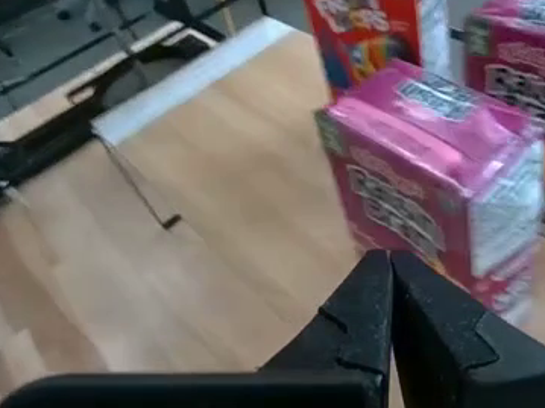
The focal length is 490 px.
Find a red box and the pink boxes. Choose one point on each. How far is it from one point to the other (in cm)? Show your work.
Red box: pixel (377, 11), depth ≈ 27.1 cm
Pink boxes: pixel (436, 184), depth ≈ 15.0 cm
Offset in the image plane ≈ 9.6 cm
Depth offset = 27.1 - 15.0 = 12.1 cm
Straight-line distance = √(offset in the image plane² + depth offset²) = √(9.6² + 12.1²) = 15.4 cm
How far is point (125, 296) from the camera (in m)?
0.480
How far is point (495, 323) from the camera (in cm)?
7.1
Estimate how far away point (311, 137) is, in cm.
36.1
